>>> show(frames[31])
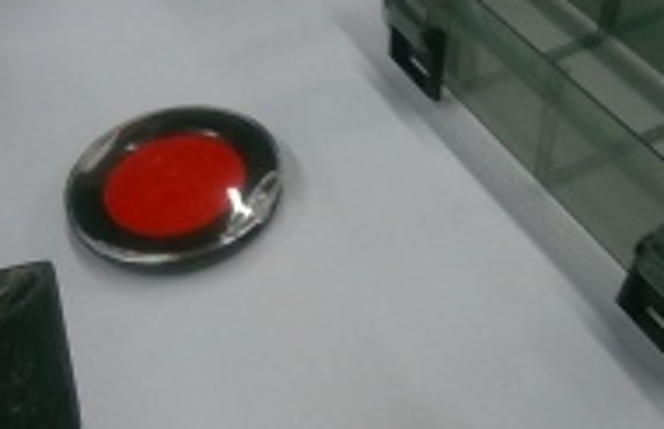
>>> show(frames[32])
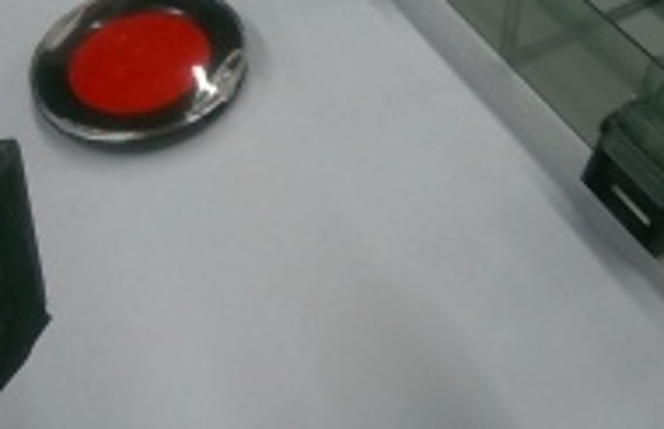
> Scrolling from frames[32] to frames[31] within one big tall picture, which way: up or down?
Up.
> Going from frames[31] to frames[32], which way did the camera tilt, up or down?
Down.
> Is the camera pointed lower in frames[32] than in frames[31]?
Yes.
